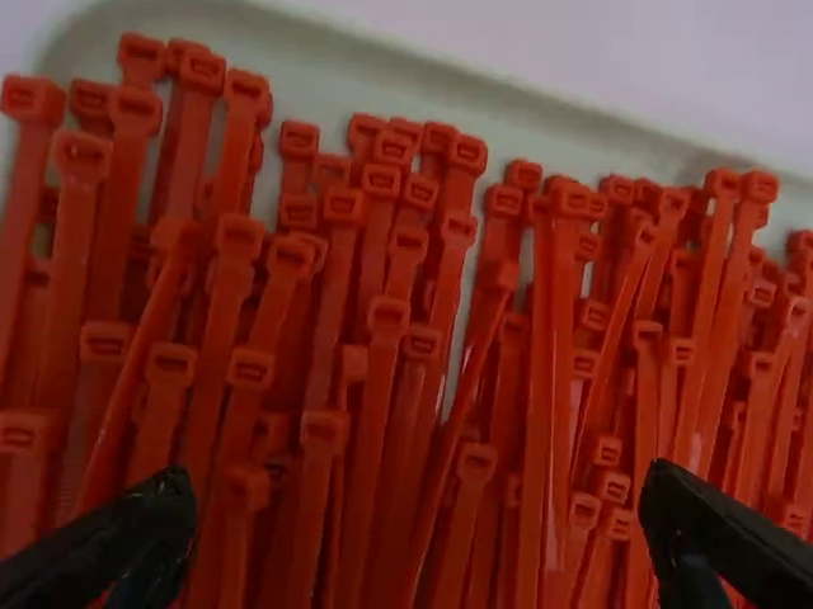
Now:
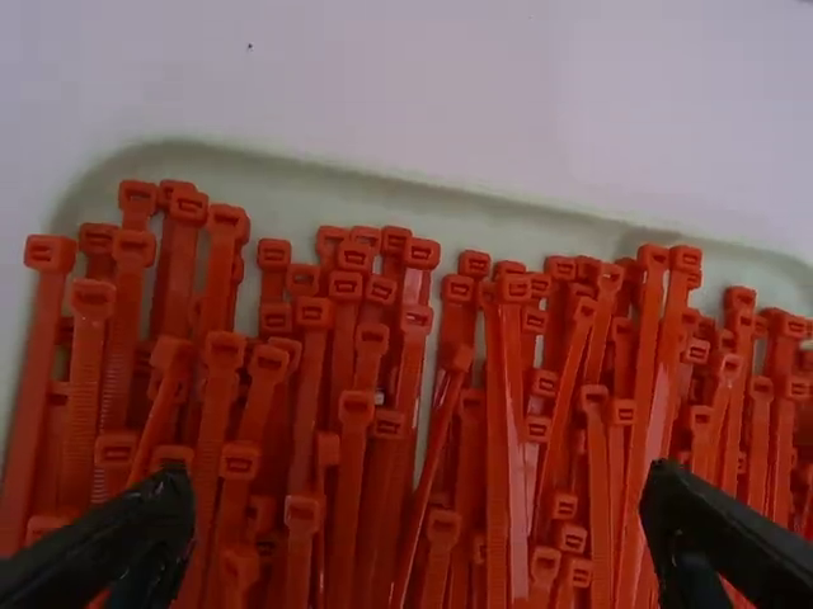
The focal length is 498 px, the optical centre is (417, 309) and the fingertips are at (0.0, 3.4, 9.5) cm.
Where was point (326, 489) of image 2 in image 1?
[349, 408]
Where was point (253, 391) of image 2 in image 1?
[269, 289]
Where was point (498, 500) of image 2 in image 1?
[538, 439]
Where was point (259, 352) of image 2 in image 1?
[279, 244]
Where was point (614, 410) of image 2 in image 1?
[670, 348]
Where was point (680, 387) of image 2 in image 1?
[740, 331]
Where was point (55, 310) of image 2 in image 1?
[37, 172]
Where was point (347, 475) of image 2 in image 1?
[374, 394]
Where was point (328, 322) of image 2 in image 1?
[360, 218]
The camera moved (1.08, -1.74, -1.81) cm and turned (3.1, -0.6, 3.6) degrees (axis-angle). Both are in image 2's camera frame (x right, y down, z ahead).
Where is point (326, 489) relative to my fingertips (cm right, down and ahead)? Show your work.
Match in image 1: (349, 408)
Lens distortion: small
Corrected for the turn = (349, 408) rotated by (-3.1, 0.6, -3.6) degrees = (361, 440)
Disparity in y = 440 - 489 = -49 px
Pixels from centre = 440 - 309 = 131 px
Depth = (focal length * move down - pixels from centre * move ahead) / disparity = (498 * (-1.74) - 131 * (-1.81)) / (-49) = (-866.52 - (-237.11)) / (-49) = -629.41 / (-49) = 12.8 cm
Right of the camera = (x - centre x) * depth / focal length = (326 - 417) * 12.8 / 498 = -2.3 cm
Down from the camera = (y - centre y) * depth / focal length = (489 - 309) * 12.8 / 498 = 4.6 cm
From the fingertips = (right, down, depth) - fingertips = (-2.3, 4.6, 12.8) - (0.0, 3.4, 9.5) = (-2.3, 1.2, 3.3) cm
Would the fingertips close on that exact spot? no
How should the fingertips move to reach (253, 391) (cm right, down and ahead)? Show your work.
Match in image 1: (269, 289)
Lens distortion: small
Corrected for the turn = (269, 289) rotated by (-3.1, 0.6, -3.6) degrees = (275, 325)
Disparity in y = 325 - 391 = -66 px
Pixels from centre = 325 - 309 = 16 px
Depth = (focal length * move down - pixels from centre * move ahead) / disparity = (498 * (-1.74) - 16 * (-1.81)) / (-66) = (-866.52 - (-28.96)) / (-66) = -837.56 / (-66) = 12.7 cm
Right of the camera = (x - centre x) * depth / focal length = (253 - 417) * 12.7 / 498 = -4.2 cm
Down from the camera = (y - centre y) * depth / focal length = (391 - 309) * 12.7 / 498 = 2.1 cm
From the fingertips = (right, down, depth) - fingertips = (-4.2, 2.1, 12.7) - (0.0, 3.4, 9.5) = (-4.2, -1.3, 3.2) cm
Would the fingertips close on that exact spot? no
